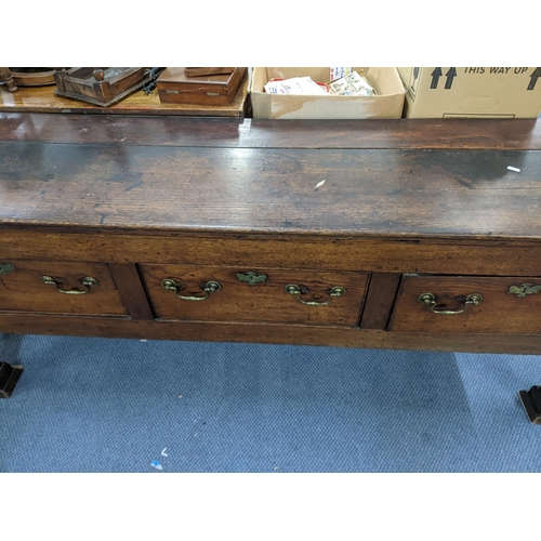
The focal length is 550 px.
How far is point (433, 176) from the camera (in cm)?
128.1
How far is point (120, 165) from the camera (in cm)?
132.6
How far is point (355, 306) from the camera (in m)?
1.343
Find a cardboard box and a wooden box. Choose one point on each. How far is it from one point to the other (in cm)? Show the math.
Cardboard box: at (327, 102), depth ≈ 145.5 cm
Wooden box: at (101, 83), depth ≈ 146.0 cm
Offset in the image plane ≈ 60.6 cm
Depth offset = 146.0 - 145.5 = 0.5 cm
Straight-line distance = sqrt(offset in the image plane^2 + depth offset^2) = sqrt(60.6^2 + 0.5^2) = 60.6 cm
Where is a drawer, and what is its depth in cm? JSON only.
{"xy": [254, 293], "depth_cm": 133.3}
